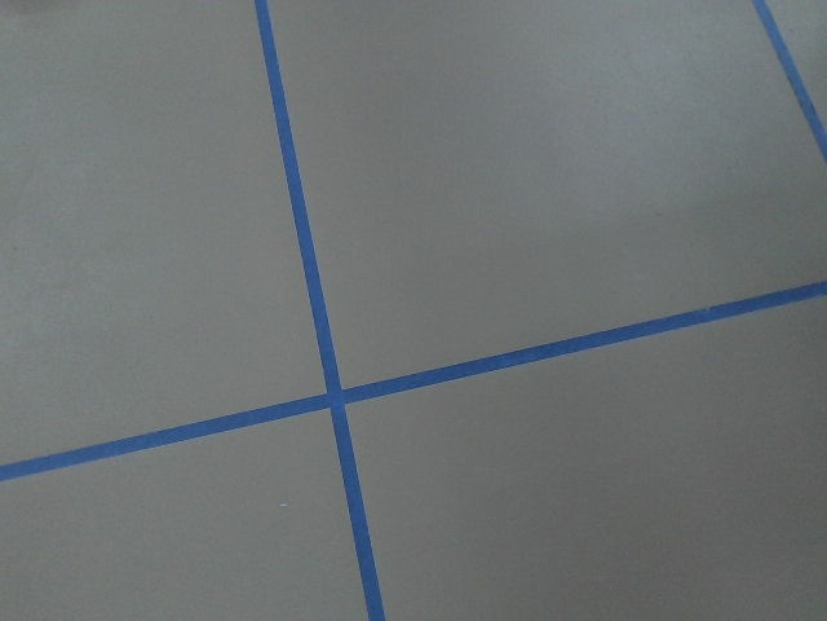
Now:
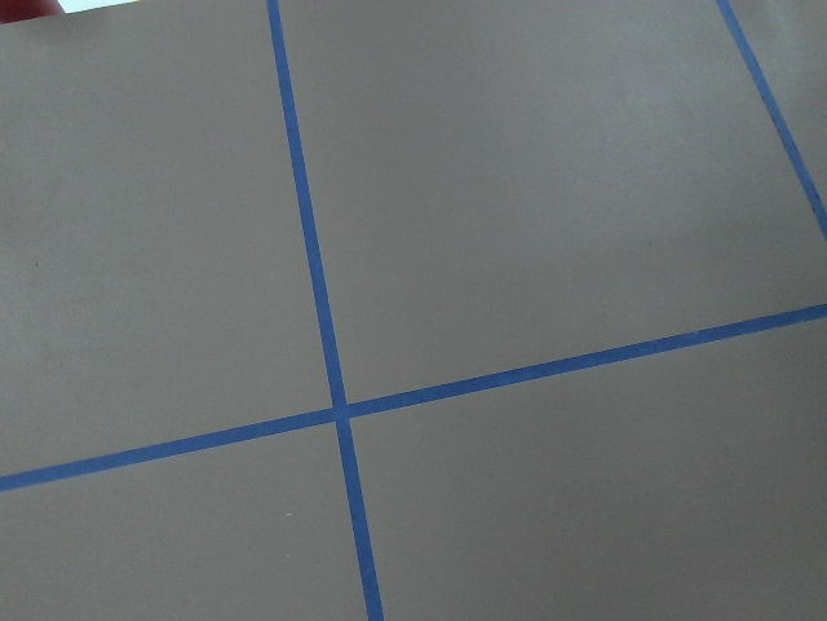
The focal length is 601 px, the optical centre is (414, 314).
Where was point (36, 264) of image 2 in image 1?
[15, 248]
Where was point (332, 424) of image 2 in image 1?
[327, 411]
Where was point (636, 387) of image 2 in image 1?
[643, 367]
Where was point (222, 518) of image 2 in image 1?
[215, 509]
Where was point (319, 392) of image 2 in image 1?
[313, 377]
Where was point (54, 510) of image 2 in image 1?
[43, 503]
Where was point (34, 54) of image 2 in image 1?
[5, 25]
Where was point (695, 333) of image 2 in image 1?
[706, 309]
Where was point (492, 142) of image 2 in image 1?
[491, 110]
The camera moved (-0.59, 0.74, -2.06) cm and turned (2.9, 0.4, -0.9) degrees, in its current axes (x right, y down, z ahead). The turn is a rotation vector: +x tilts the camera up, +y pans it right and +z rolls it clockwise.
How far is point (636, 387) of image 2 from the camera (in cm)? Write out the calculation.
In image 1: (643, 367)
Lens distortion: small
With the camera's turn undone = (643, 367) rotated by (-2.9, -0.4, 0.9) degrees = (638, 401)
Parallax in y = 401 − 387 = 14 px
Pixels from centre = 401 − 314 = 87 px
Depth = (focal length × move down − pixels from centre × move ahead) ÷ parallax = (601 × 0.74 − 87 × (-2.06)) ÷ 14 = (444.74 − (-179.22)) ÷ 14 = 623.96 ÷ 14 = 44.6 cm
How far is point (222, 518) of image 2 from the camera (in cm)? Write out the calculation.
In image 1: (215, 509)
Lens distortion: small
With the camera's turn undone = (215, 509) rotated by (-2.9, -0.4, 0.9) degrees = (203, 540)
Parallax in y = 540 − 518 = 22 px
Pixels from centre = 540 − 314 = 226 px
Depth = (focal length × move down − pixels from centre × move ahead) ÷ parallax = (601 × 0.74 − 226 × (-2.06)) ÷ 22 = (444.74 − (-465.56)) ÷ 22 = 910.3 ÷ 22 = 41.4 cm
